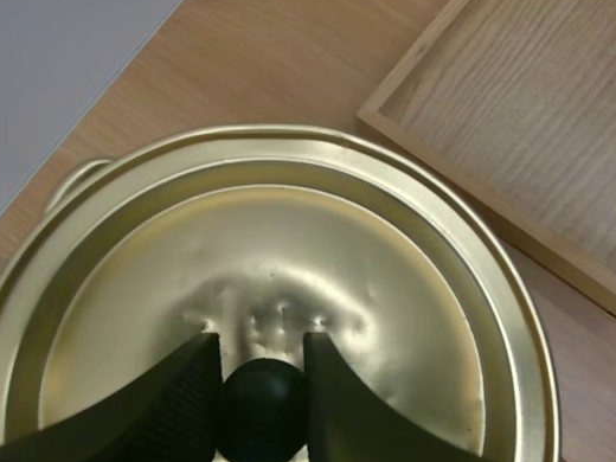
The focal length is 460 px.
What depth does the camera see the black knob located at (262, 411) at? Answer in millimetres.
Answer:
Its depth is about 114 mm.
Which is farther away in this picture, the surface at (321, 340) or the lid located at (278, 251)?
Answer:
The farther one is the lid located at (278, 251).
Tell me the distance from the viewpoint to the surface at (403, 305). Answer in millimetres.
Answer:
Around 155 mm.
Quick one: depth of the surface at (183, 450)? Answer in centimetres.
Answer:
I'd estimate 9.3 cm.
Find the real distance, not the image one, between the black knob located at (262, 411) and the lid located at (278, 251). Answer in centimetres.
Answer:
Roughly 5.5 cm.
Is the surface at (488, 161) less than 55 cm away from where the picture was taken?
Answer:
yes
